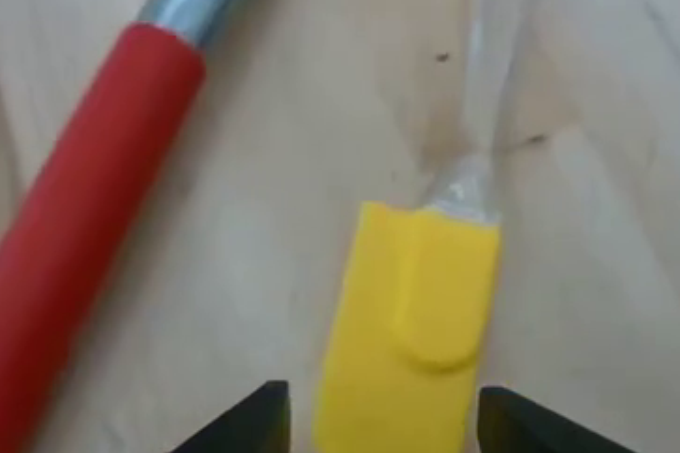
Question: Is advancing the gripper 6 centimeters too little to take its fingertips up to the small yellow blade at (414, 304)? Write 1 for yes and 0 for no.
Answer: 0

Question: Does the small yellow blade at (414, 304) sit farther than 3 centimeters from the gripper's aim axis? Write 1 for yes and 0 for no.
Answer: 0

